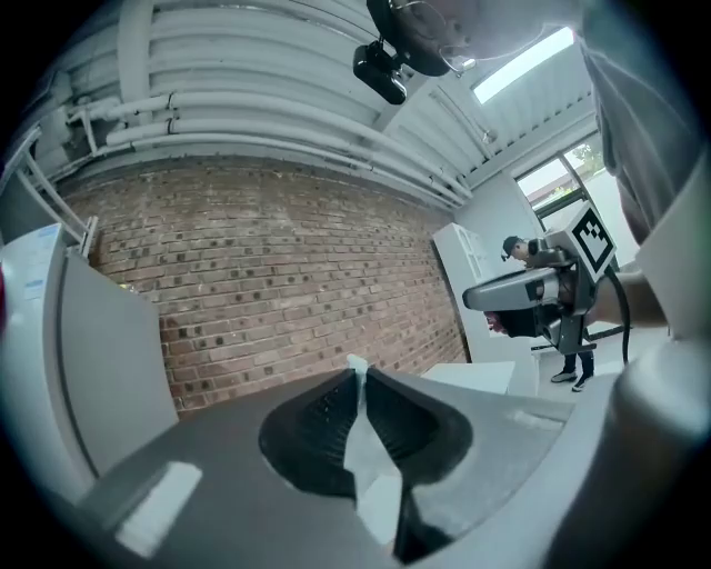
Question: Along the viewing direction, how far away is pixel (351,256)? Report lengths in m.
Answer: About 1.073 meters

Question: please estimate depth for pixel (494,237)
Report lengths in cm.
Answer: About 202.7 centimeters

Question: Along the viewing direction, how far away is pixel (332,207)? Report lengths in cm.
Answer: About 111.9 centimeters

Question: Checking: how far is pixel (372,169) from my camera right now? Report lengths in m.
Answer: About 1.301 meters

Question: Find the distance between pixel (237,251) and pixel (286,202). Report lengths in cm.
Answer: About 43.9 centimeters

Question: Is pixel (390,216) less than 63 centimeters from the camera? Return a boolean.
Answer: False

